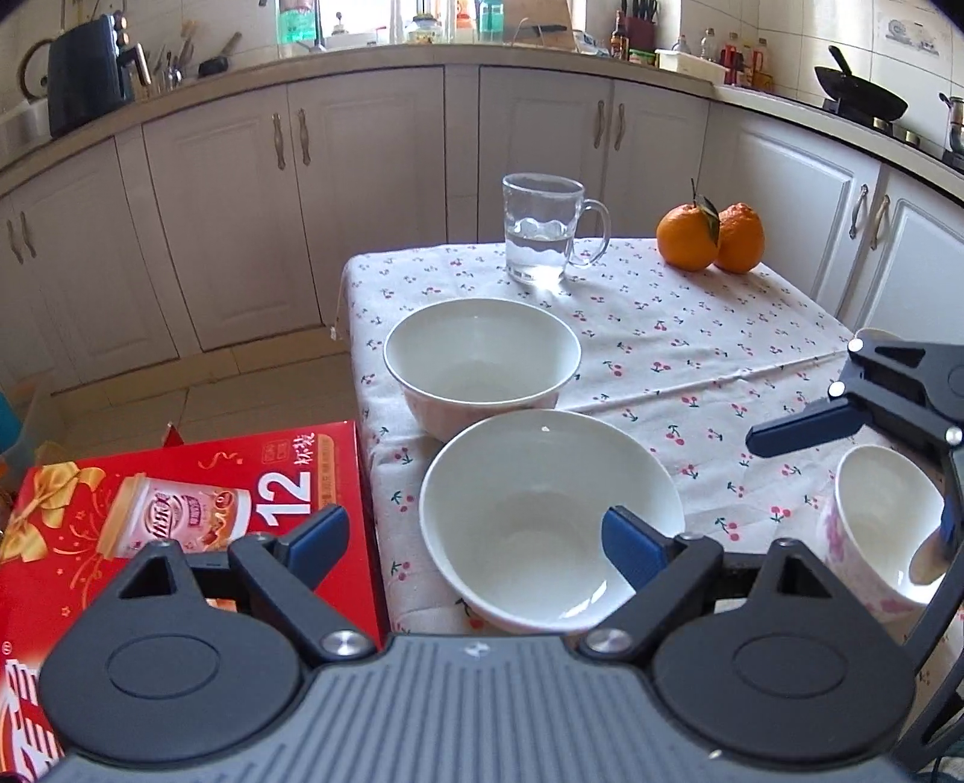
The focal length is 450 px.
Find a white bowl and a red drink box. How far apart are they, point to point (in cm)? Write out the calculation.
White bowl: pixel (467, 360), depth ≈ 29.1 cm
Red drink box: pixel (289, 485), depth ≈ 27.0 cm
Gap in the image plane ≈ 14.0 cm
Depth gap = 29.1 - 27.0 = 2.1 cm
Distance = sqrt(gap in the image plane^2 + depth gap^2) = sqrt(14.0^2 + 2.1^2) = 14.2 cm
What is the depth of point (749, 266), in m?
0.482
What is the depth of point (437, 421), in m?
0.232
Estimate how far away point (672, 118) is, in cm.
104.5
